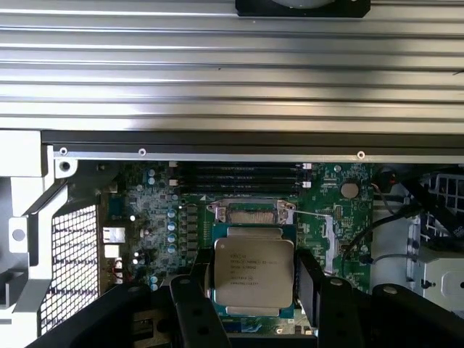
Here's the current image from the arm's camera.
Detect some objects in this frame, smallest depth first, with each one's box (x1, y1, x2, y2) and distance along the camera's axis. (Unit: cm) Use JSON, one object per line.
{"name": "green computer motherboard", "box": [108, 162, 373, 334], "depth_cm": 33.4}
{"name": "ribbed aluminum panel", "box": [0, 0, 464, 133], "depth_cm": 33.8}

